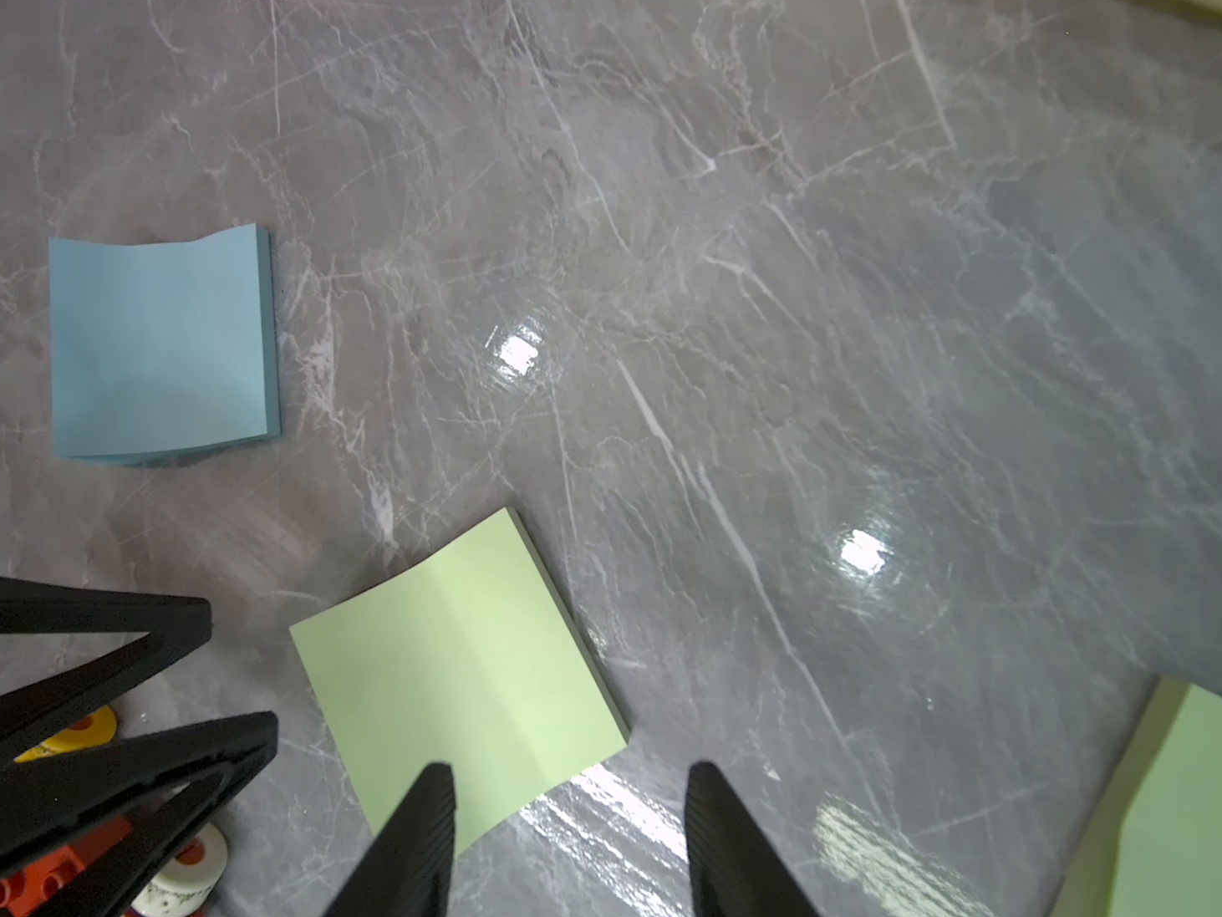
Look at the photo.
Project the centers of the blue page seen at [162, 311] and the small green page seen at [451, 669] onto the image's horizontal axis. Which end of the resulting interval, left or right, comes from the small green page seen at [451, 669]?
Right.
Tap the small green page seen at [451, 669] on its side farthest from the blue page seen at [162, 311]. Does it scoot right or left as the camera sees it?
Left.
